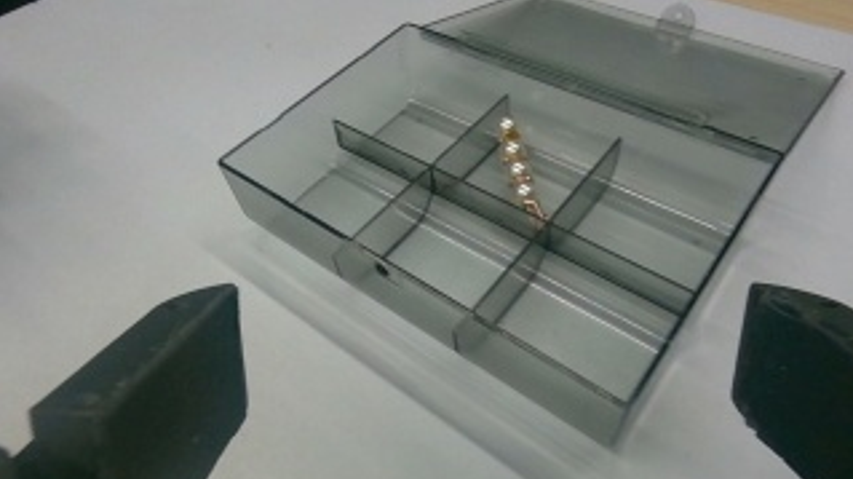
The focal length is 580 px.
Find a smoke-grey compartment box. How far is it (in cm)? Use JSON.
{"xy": [592, 303], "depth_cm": 22.9}
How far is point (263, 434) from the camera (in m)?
0.213
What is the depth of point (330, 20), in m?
0.387
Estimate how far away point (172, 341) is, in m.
0.072
